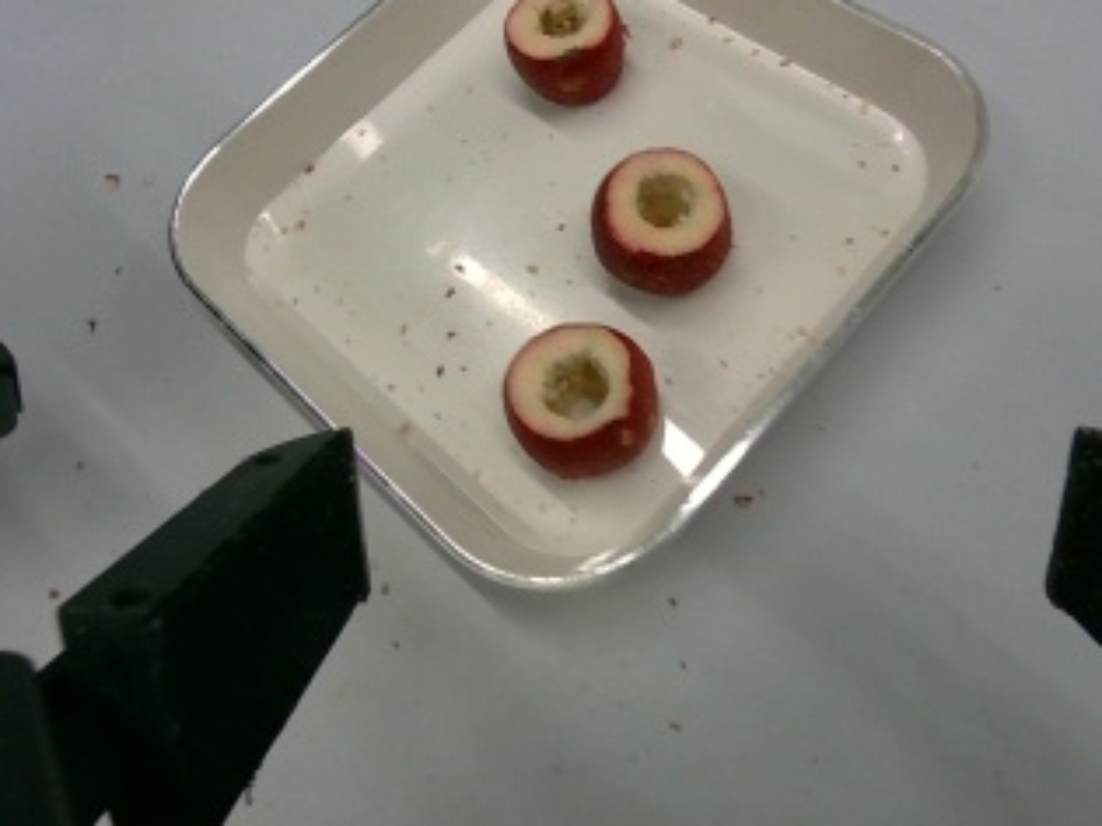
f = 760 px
> I need the width of the cored fruit slice at (578, 379). [cm] Number only.
2.9
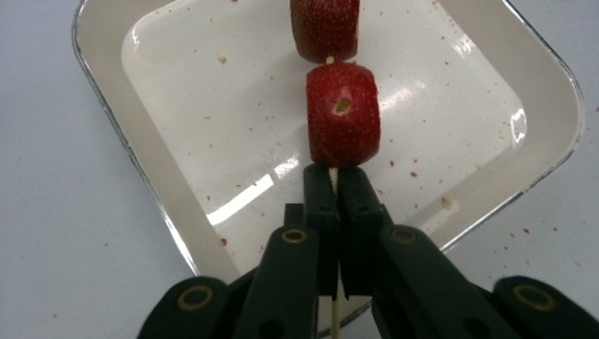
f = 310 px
> I need the width of the cored red fruit at (344, 119). [cm] Number only.
1.9
